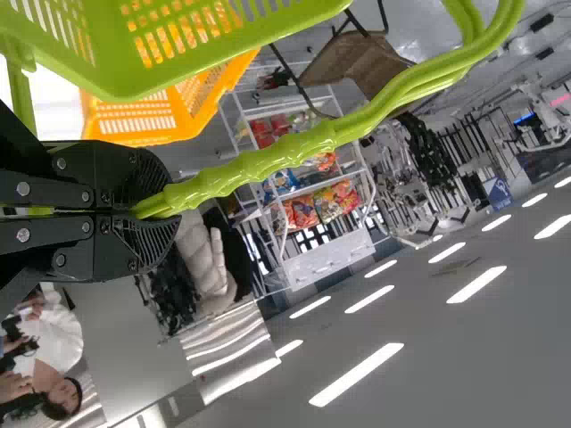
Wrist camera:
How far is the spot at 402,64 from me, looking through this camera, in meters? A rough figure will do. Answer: 1.9 meters
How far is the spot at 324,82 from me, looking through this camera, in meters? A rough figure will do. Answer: 2.0 meters
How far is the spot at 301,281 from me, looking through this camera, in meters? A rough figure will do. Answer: 2.2 meters
